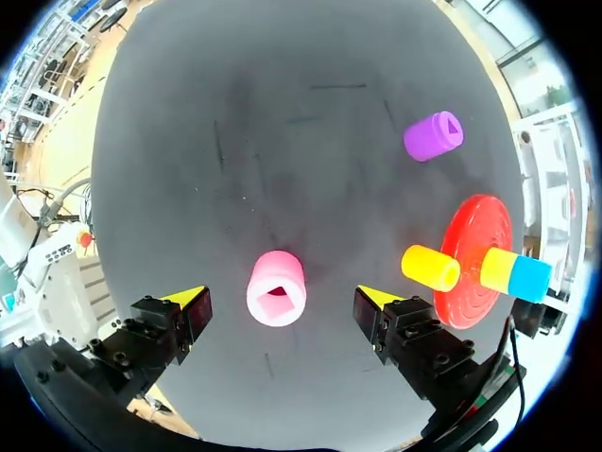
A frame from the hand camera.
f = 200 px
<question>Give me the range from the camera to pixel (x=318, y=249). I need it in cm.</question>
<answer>16.0</answer>
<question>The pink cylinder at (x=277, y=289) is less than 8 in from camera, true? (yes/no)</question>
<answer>yes</answer>
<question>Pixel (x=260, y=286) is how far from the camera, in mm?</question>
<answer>106</answer>
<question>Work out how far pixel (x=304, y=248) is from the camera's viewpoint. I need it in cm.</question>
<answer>15.9</answer>
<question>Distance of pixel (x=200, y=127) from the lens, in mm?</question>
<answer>143</answer>
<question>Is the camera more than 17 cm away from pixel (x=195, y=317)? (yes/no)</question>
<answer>no</answer>
